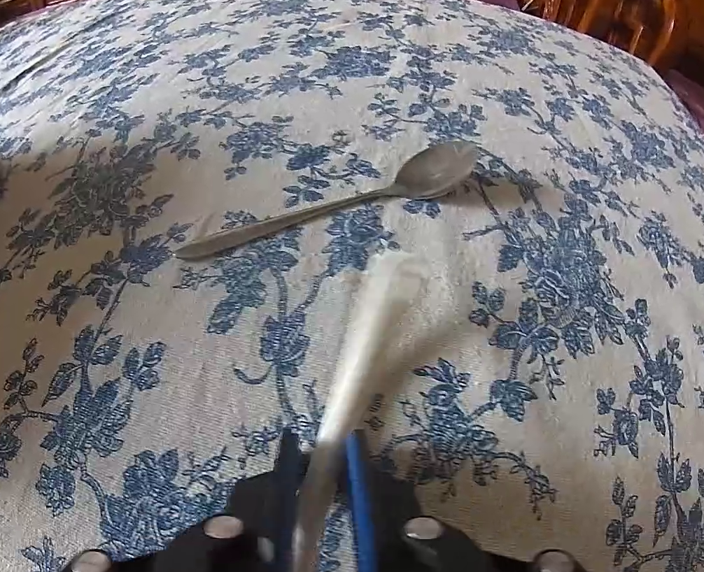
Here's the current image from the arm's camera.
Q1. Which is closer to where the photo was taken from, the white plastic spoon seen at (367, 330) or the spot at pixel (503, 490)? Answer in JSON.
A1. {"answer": "spot at pixel (503, 490)"}

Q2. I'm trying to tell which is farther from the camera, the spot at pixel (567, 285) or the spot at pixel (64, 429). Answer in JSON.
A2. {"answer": "spot at pixel (567, 285)"}

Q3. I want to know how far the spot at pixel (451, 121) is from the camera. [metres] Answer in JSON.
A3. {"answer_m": 0.241}

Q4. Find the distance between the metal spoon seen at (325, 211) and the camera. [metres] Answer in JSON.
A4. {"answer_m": 0.185}

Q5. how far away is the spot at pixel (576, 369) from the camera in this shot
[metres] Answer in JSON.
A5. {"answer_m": 0.147}

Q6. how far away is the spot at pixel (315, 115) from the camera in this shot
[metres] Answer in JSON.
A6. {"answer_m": 0.235}

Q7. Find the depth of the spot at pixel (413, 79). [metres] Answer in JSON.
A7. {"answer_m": 0.272}

